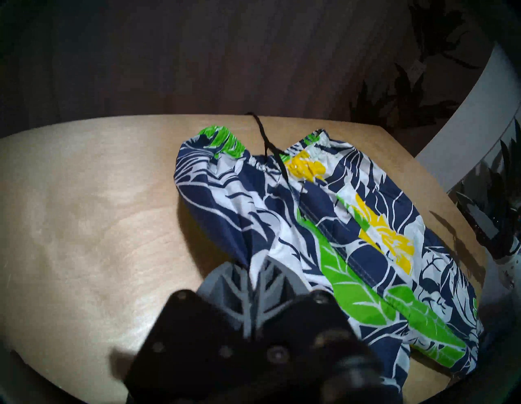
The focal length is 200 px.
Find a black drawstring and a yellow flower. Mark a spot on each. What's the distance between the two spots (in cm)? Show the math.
Black drawstring: pixel (268, 145), depth ~ 36.4 cm
Yellow flower: pixel (302, 167), depth ~ 32.3 cm
Difference across the image ~ 7.2 cm
Depth difference = 36.4 - 32.3 = 4.1 cm
Distance = sqrt(difference across the image**2 + depth difference**2) = sqrt(7.2**2 + 4.1**2) = 8.3 cm
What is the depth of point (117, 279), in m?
0.161
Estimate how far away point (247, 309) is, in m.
0.076
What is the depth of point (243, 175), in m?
0.245
